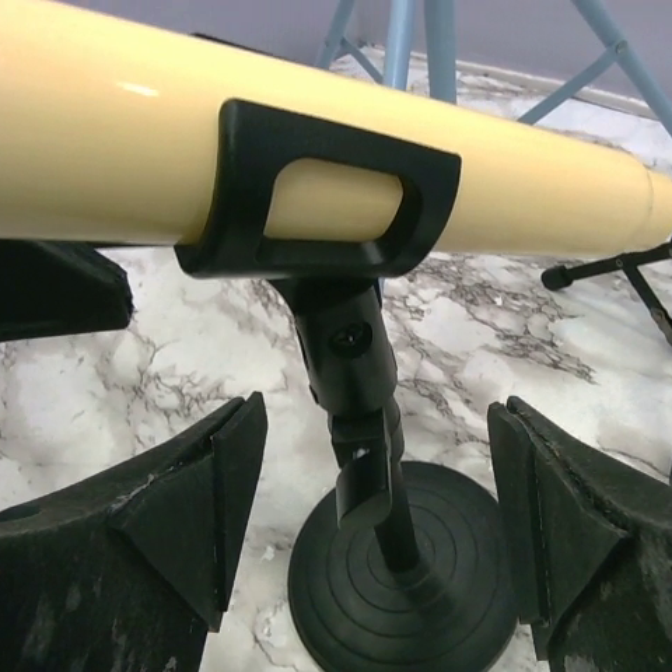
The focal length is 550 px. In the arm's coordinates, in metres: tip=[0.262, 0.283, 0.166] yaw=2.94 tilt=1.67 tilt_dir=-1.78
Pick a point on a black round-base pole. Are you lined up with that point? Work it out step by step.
Black round-base pole: pixel (441, 615)
Going straight down, the gripper lands at: (379, 411)
Error right in the image ≈ 0.010 m
Error up in the image ≈ -0.004 m
Image right, in the arm's axes = (cos(yaw), sin(yaw)) = (cos(2.94), sin(2.94)) = (-0.980, 0.200)
Image up, in the arm's axes = (-sin(yaw), cos(yaw)) = (-0.200, -0.980)
Move = error right * image right + error up * image up = 0.010 * (-0.980, 0.200) + (-0.004) * (-0.200, -0.980) = (-0.009, 0.006) m
New position = tip + move = (0.262, 0.283) + (-0.009, 0.006) = (0.253, 0.289) m
Distance to move = sqrt((-0.009)^2 + 0.006^2) = 0.011 m
Lined up (within 0.02 m)? 0.011 < 0.02, so yes
